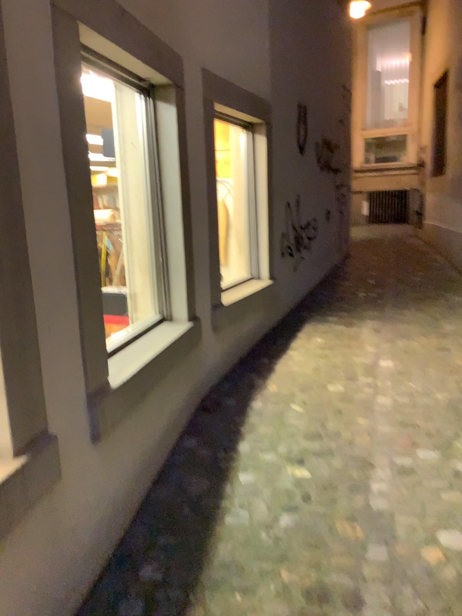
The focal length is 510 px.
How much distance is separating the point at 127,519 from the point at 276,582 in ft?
2.08

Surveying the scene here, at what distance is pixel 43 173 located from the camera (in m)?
1.37

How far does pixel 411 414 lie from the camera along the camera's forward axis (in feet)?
8.65

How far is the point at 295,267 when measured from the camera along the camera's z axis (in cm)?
448

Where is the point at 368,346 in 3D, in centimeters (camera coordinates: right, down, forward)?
(97, 32, 355)

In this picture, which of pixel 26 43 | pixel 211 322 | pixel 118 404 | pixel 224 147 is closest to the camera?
pixel 26 43

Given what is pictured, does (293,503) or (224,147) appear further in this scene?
(224,147)

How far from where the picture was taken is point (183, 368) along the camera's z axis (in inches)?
102

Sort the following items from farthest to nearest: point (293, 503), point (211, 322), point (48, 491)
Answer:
point (211, 322) → point (293, 503) → point (48, 491)

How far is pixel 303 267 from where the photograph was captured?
187 inches

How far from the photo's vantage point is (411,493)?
2020 millimetres

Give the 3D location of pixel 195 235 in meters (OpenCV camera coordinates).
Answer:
(-0.19, -0.36, 2.77)

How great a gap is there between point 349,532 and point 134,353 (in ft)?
3.51

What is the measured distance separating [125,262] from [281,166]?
6.29 feet

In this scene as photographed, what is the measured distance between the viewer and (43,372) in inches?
55.3

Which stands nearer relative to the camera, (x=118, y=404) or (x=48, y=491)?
(x=48, y=491)

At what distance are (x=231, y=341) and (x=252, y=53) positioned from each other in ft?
6.72

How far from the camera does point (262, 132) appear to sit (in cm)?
391

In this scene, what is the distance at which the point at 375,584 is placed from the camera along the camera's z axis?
160 cm

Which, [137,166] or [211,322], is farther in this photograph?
[211,322]

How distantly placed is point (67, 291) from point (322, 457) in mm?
1404

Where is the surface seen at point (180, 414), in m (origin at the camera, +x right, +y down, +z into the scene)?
(-0.25, 0.57, 2.56)

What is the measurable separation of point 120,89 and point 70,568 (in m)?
2.12
